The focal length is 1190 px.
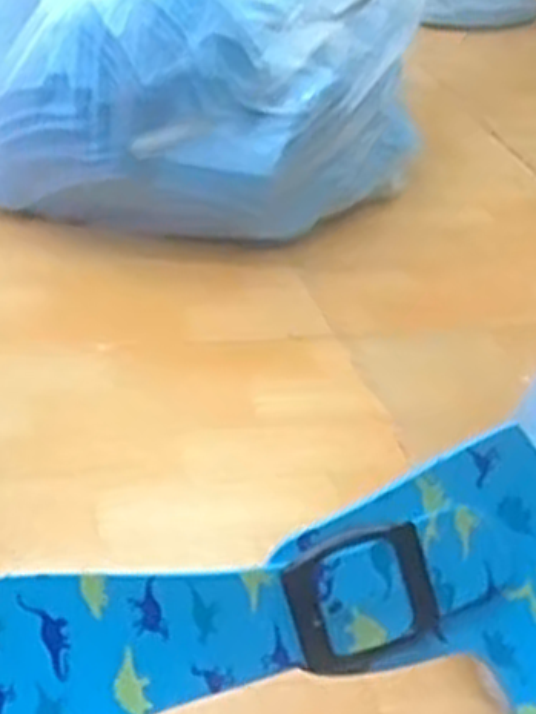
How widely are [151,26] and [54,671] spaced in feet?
3.584

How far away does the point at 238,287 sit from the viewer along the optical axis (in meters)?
1.309

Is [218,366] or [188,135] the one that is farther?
[188,135]

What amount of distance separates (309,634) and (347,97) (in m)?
1.158

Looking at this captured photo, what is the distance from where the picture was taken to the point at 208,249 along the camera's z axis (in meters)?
1.373

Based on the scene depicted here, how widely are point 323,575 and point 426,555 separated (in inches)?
0.98

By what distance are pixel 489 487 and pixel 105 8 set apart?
1.108 meters

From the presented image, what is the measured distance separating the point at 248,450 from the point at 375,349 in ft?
0.753

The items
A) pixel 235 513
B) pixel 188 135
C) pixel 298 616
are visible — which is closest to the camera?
pixel 298 616

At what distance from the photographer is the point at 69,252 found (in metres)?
1.342

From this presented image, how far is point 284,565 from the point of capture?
255 mm

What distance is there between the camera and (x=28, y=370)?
1.123 m

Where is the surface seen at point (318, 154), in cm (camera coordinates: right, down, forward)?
(5.6, -22.2, 137.3)

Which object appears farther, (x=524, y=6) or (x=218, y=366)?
(x=524, y=6)

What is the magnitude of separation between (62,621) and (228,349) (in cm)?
92.4

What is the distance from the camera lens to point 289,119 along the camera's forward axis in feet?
4.253

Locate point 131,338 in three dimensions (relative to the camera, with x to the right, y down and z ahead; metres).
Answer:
(-0.135, -0.017, 1.183)

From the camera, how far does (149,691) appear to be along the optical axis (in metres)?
0.260

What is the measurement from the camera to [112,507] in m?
0.970

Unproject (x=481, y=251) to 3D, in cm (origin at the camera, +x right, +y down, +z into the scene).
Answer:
(25.0, -12.2, 144.1)

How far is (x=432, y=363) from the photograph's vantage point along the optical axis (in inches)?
47.17

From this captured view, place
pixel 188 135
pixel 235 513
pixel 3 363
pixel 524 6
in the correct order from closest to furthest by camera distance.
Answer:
pixel 235 513, pixel 3 363, pixel 188 135, pixel 524 6
